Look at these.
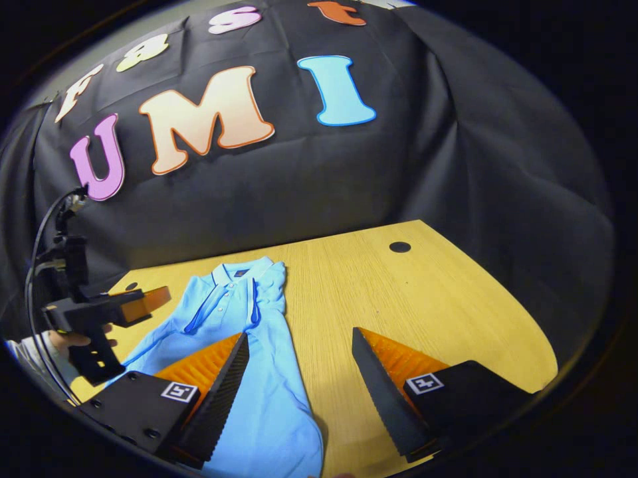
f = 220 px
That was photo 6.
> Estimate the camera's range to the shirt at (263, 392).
About 19 centimeters.
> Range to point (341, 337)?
Its depth is about 27 centimeters.
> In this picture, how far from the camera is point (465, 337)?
Somewhere near 22 centimeters.
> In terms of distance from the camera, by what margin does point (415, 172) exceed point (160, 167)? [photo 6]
Roughly 18 centimeters farther from the camera.
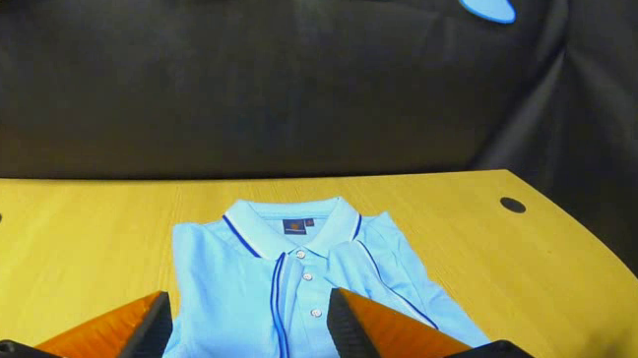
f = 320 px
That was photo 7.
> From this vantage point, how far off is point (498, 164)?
Somewhere near 63 centimeters.
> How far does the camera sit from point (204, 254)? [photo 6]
59 centimeters.
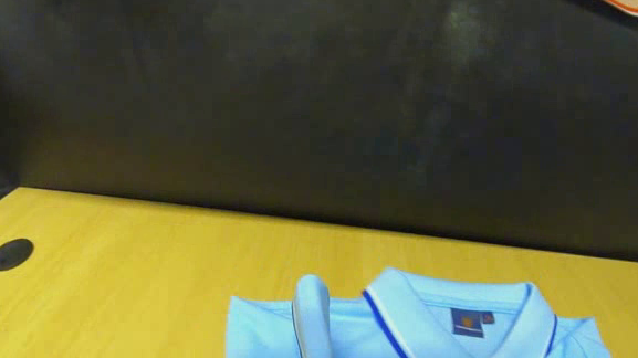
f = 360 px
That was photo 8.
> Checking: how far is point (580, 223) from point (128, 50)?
48 centimeters
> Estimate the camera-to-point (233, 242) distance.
29 centimeters or so.
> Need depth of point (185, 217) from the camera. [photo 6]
That's 51 centimeters.
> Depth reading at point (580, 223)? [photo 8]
Roughly 31 centimeters.
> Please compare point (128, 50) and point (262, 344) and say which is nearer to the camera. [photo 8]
That's point (262, 344).
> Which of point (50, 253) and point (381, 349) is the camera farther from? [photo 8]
Point (50, 253) is the more distant one.
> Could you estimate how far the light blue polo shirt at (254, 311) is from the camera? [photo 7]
About 23 centimeters from the camera.
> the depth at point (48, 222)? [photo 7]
About 27 centimeters from the camera.
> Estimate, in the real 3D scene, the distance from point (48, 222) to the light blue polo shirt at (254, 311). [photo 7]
It's about 29 centimeters.
